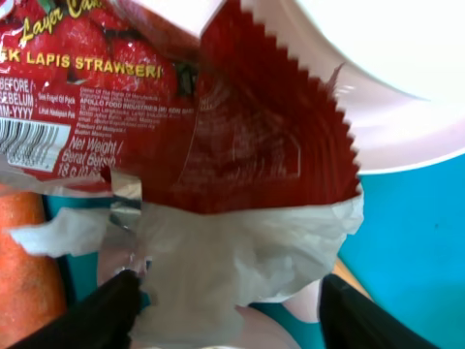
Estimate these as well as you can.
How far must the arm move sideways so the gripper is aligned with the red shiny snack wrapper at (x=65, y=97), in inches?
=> left 2.1
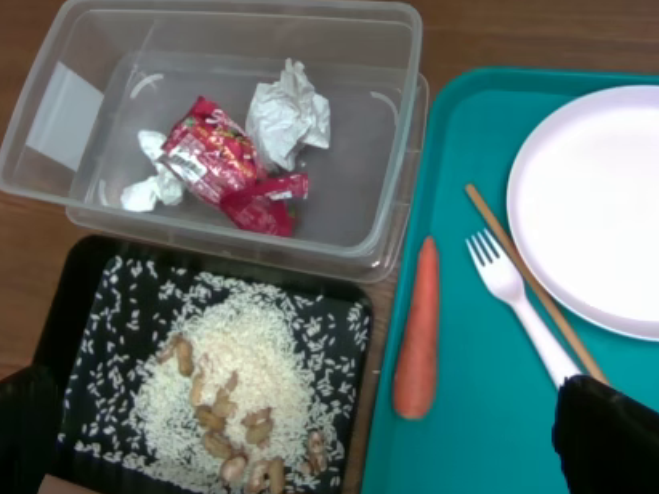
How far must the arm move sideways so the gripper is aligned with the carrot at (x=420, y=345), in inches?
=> right 3.1
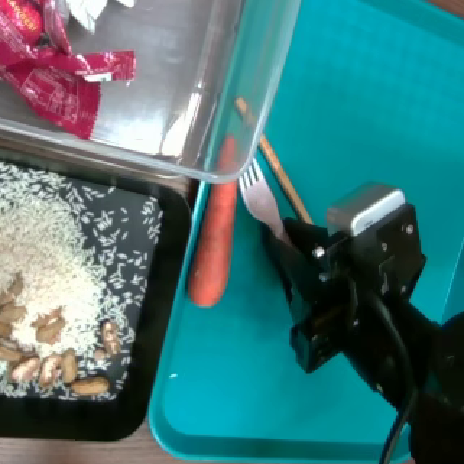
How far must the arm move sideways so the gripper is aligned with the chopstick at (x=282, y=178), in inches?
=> right 2.9
